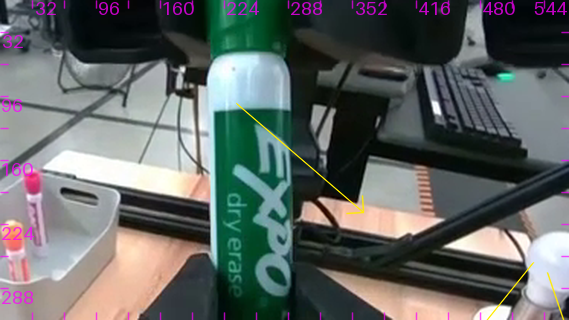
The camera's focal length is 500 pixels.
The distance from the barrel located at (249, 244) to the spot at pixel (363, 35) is 5.5 cm.
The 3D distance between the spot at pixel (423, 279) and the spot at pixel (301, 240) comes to 15.7 cm.
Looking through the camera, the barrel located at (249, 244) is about 9.3 cm away.
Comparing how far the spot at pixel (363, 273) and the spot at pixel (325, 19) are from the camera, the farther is the spot at pixel (363, 273).
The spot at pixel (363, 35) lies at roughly 11.6 cm from the camera.
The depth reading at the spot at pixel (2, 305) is 44.5 cm.
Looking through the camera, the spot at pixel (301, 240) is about 66.1 cm away.
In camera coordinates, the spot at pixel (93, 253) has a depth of 53.5 cm.
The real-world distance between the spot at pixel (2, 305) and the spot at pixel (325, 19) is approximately 48.1 cm.
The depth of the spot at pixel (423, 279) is 62.8 cm.
